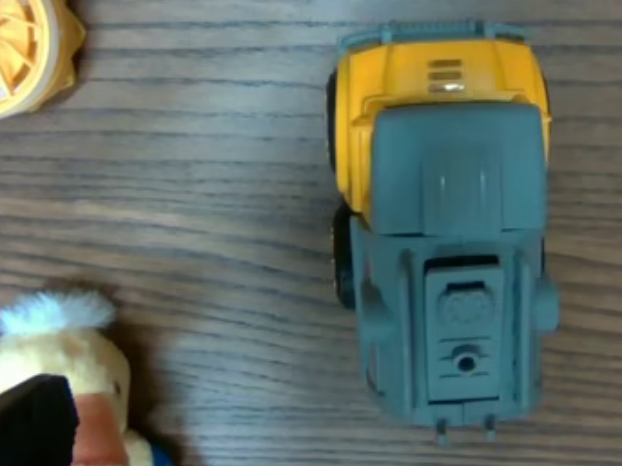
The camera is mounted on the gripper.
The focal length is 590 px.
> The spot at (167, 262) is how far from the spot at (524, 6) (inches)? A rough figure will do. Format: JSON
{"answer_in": 6}
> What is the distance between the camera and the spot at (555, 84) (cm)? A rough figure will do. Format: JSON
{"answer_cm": 18}
